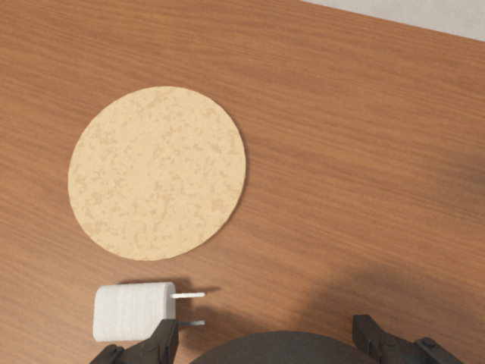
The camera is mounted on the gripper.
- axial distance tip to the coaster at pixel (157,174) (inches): 1.9
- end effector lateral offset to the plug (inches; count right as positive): -2.4
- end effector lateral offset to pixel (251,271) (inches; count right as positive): -0.2
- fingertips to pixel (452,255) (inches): 4.0
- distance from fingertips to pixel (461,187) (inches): 4.9
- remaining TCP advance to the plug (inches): 0.2
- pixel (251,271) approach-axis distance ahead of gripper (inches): 0.9
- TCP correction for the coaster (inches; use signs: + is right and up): (-2.3, +2.6)
